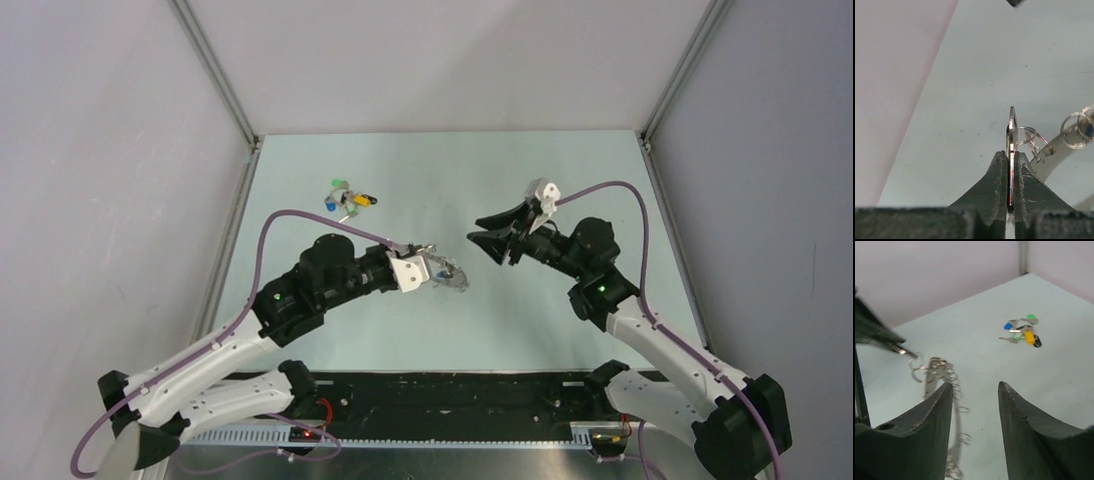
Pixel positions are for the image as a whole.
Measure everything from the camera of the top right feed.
Between point (1052, 69) and point (961, 202), the object deeper in the scene is point (1052, 69).
The scene depth at point (1066, 162) is 415 mm.
Point (879, 142) sits 707 mm from the camera.
